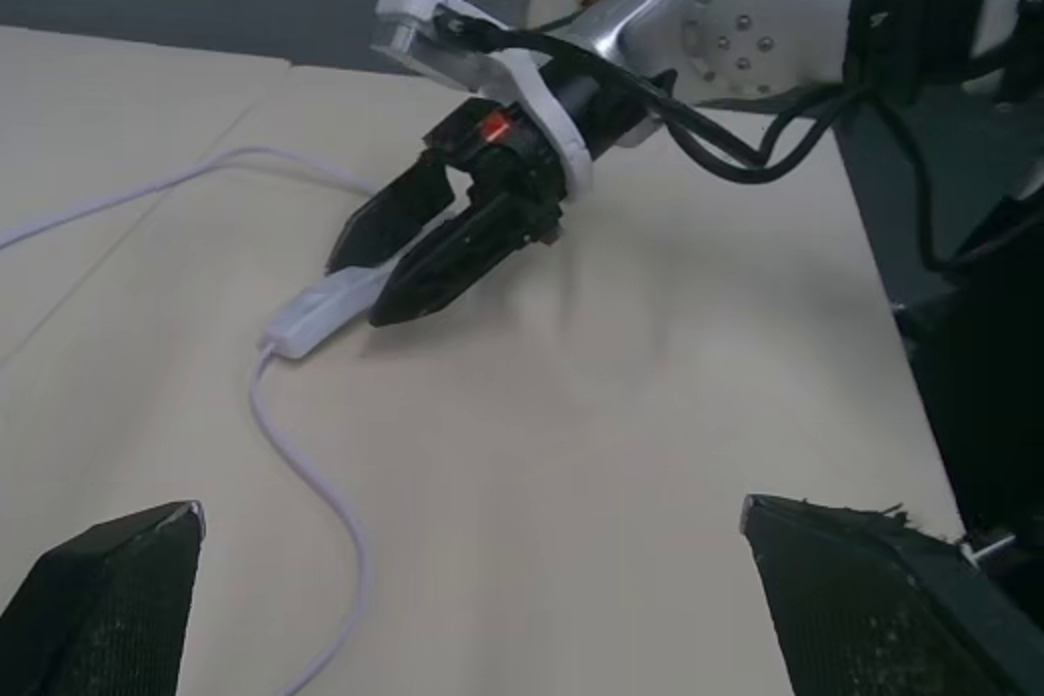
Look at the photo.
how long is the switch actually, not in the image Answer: 7.5 cm
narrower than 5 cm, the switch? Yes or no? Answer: yes
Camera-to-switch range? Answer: 33.8 cm
